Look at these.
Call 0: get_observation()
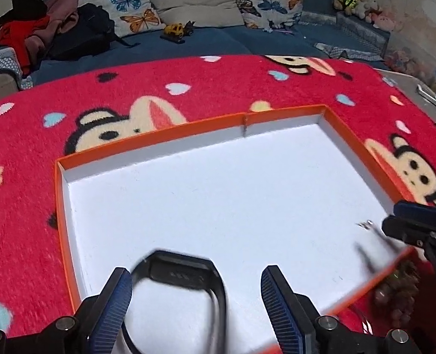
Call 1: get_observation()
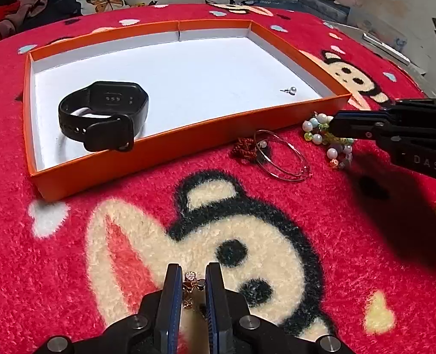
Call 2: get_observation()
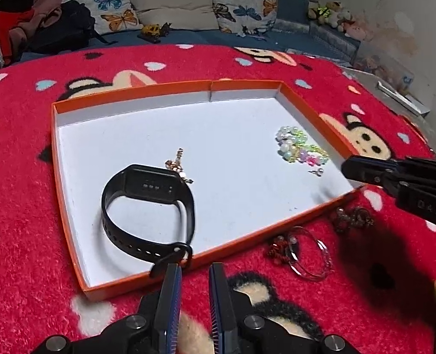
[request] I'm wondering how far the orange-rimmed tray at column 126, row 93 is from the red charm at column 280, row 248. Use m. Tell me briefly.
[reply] Best guess: 0.216 metres.
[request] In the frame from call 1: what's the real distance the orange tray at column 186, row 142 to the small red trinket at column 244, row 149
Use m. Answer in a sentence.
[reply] I'd say 0.045 metres.
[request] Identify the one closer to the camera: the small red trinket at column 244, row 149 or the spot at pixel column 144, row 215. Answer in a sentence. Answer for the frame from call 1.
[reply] The spot at pixel column 144, row 215 is in front.
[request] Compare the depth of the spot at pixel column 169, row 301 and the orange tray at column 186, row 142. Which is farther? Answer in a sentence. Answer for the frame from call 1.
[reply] The orange tray at column 186, row 142 is more distant.
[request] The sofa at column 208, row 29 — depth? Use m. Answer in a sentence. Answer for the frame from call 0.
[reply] I'd estimate 1.412 metres.
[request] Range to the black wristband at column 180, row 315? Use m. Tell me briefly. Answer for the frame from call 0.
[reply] 0.159 metres.
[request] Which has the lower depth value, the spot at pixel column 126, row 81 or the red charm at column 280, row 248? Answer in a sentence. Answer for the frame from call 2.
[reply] The red charm at column 280, row 248 is in front.
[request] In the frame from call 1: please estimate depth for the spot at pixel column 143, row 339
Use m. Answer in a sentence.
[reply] I'd estimate 0.067 metres.
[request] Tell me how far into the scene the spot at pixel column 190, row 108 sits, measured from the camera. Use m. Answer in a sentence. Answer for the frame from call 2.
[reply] Its depth is about 0.304 metres.
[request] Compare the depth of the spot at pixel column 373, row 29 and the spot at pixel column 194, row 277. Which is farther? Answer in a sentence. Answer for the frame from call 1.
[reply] I'd go with the spot at pixel column 373, row 29.
